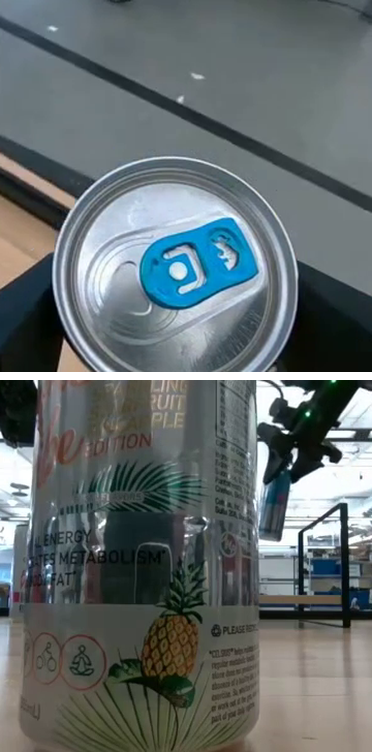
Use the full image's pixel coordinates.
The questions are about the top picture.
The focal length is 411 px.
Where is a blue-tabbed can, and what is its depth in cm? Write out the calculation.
Position in the image: (172, 281)
Edge pixels: (53, 281), (296, 281)
Span in pixels = 296 - 53 = 243 px
Real span ≈ 5.2 cm
Distance from the camera = focal length · real span / span in pixels = 411 · 5.2 / 243 = 8.8 cm
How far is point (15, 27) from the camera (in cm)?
195.7
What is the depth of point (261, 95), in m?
1.845
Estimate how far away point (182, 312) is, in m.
0.086
